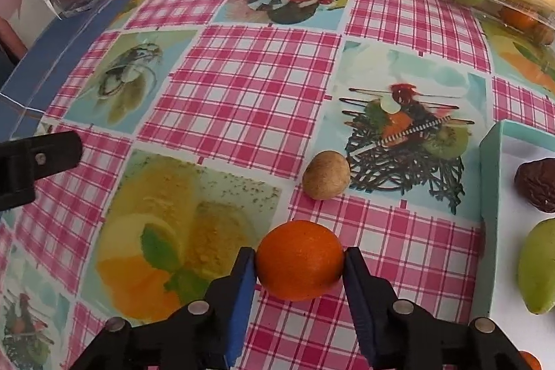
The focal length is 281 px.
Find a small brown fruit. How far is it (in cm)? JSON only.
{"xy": [325, 174], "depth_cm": 13.6}
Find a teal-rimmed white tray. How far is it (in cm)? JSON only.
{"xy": [492, 189], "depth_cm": 12.1}
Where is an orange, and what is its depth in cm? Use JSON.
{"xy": [300, 259], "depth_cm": 10.6}
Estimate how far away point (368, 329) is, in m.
0.07
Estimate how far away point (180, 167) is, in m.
0.16
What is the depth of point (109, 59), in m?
0.22
